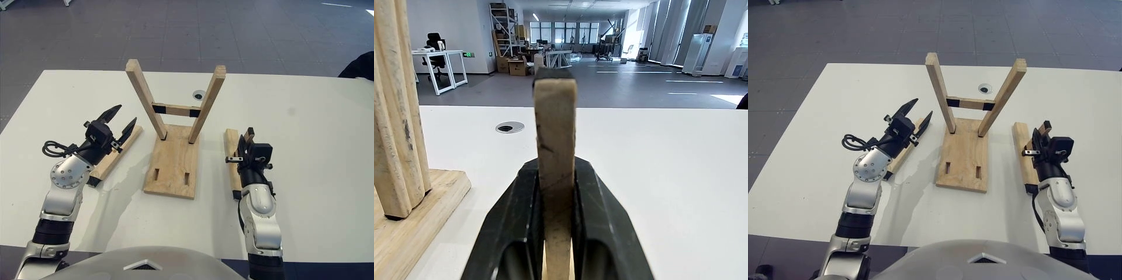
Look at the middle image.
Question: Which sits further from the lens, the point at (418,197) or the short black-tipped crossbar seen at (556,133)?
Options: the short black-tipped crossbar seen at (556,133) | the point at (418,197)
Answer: the point at (418,197)

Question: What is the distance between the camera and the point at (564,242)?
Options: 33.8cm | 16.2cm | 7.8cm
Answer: 7.8cm

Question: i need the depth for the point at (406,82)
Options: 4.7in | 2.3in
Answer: 4.7in

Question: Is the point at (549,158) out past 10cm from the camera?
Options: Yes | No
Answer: No

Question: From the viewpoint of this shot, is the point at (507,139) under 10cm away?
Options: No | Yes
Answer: No

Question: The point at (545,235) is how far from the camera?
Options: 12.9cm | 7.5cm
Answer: 7.5cm

